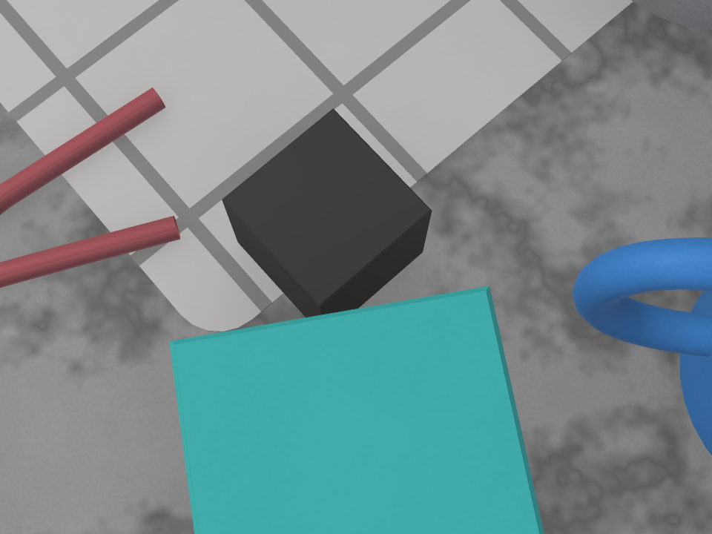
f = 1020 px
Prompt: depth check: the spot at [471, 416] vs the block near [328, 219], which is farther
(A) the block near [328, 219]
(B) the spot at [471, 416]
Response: A

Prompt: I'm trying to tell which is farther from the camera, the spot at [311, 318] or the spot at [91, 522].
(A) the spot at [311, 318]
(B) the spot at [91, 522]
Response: B

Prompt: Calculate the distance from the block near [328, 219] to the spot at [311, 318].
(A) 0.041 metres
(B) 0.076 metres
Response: A

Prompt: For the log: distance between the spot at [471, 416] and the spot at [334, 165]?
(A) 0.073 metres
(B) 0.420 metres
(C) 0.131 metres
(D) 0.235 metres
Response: A

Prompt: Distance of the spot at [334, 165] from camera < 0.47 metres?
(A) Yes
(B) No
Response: A

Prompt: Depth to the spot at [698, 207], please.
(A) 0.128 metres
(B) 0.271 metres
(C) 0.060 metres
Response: B

